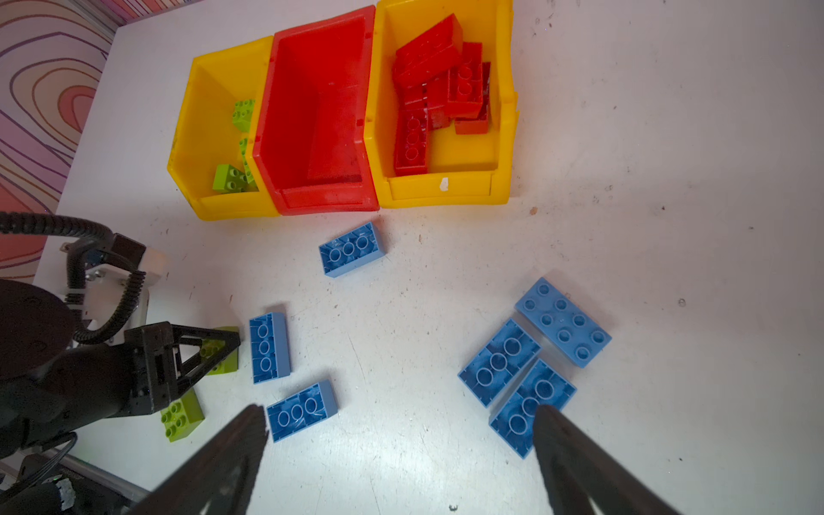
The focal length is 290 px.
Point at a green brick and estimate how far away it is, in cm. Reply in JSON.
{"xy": [181, 417], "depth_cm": 32.0}
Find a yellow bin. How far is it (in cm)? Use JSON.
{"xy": [470, 159], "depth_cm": 29.7}
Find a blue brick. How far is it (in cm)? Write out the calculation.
Location: (571, 329)
Endpoints: (548, 338), (577, 307)
Size in the image = √((577 − 548)² + (338 − 307)²) = 42 px
Actual size ≈ 3.2 cm
Depth = focal length × actual size / size in the image = 290 × 3.2 / 42 = 22.1 cm
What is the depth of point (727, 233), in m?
0.22
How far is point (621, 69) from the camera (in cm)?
27.4
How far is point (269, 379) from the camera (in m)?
0.29
